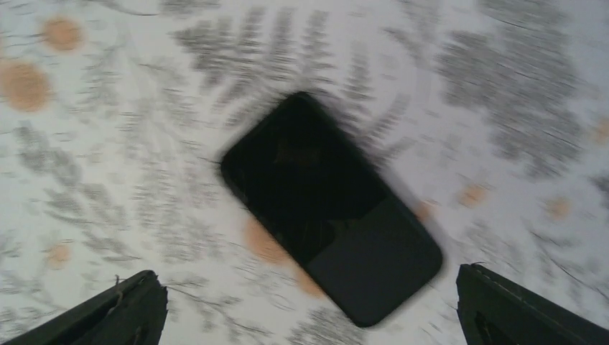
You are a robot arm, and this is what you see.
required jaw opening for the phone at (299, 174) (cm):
7.4
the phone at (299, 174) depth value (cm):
18.6
